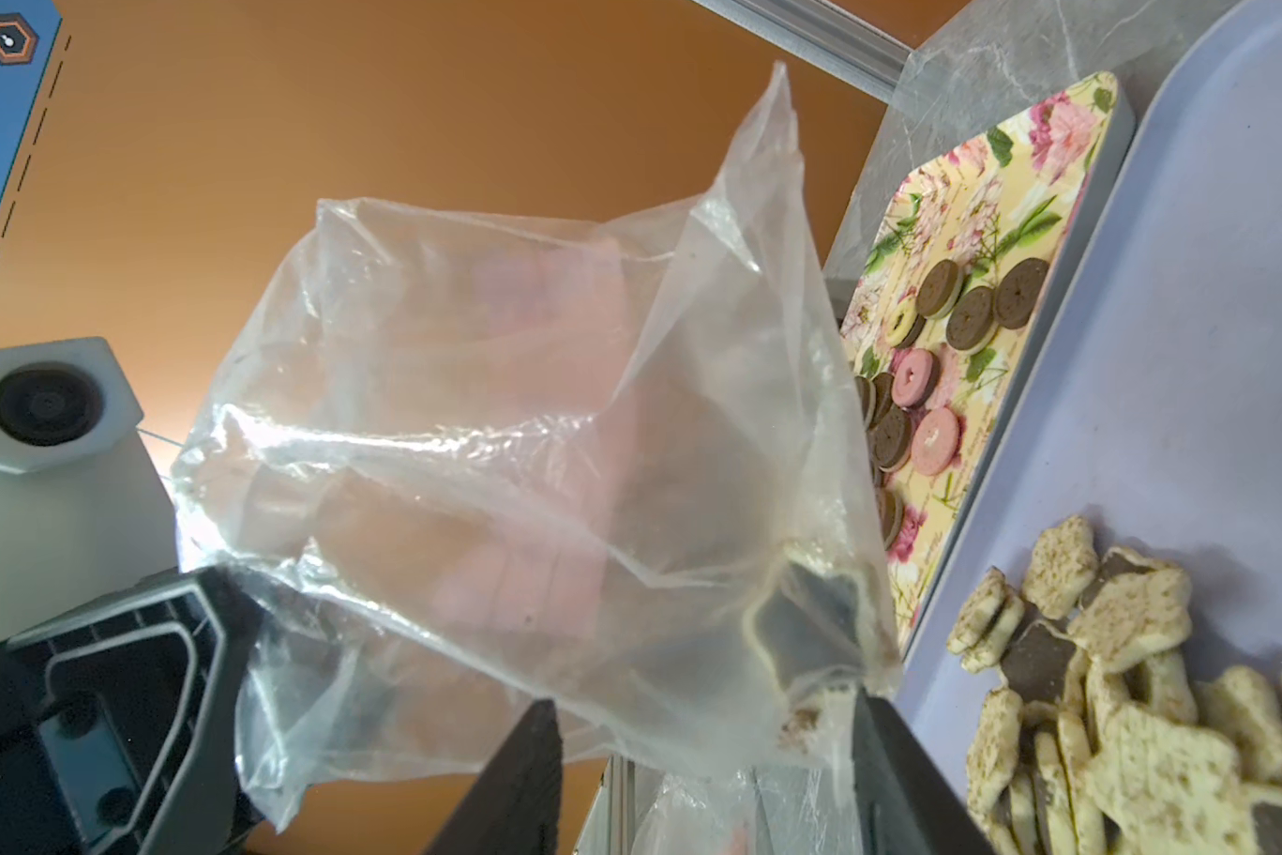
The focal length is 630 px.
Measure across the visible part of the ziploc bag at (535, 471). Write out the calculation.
Physical size ≈ 13.7 cm
Edges: (185, 548), (855, 401)
Size in pixels = √((855 - 185)² + (548 - 401)²) = 686 px
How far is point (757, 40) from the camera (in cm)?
66.9
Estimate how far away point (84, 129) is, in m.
0.60
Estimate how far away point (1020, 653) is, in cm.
19.6
